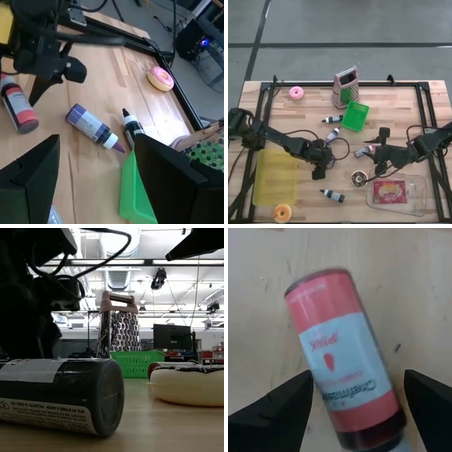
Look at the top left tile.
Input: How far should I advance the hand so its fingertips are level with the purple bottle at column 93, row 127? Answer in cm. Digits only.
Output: 21.8
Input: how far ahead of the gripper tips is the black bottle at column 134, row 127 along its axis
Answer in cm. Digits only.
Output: 25.9
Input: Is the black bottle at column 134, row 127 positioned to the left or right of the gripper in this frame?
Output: right
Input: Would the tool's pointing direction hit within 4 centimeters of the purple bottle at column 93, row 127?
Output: No.
